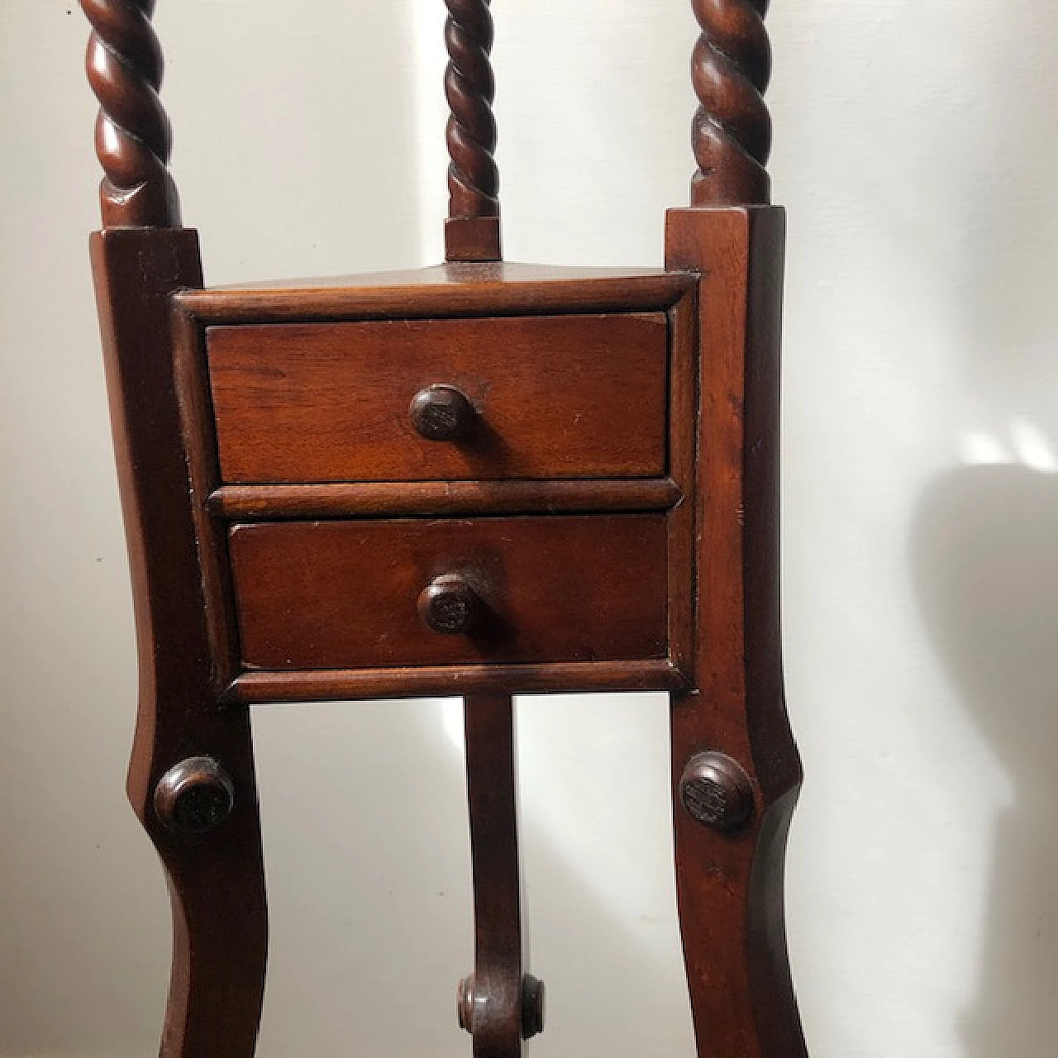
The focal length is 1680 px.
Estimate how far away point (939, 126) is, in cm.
86.2
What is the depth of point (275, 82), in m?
0.907
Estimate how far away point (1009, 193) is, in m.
0.861
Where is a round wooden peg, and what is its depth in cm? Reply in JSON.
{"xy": [195, 796], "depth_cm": 63.3}
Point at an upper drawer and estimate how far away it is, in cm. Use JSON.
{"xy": [483, 359], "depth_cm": 60.7}
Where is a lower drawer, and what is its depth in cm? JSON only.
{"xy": [452, 590], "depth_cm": 61.9}
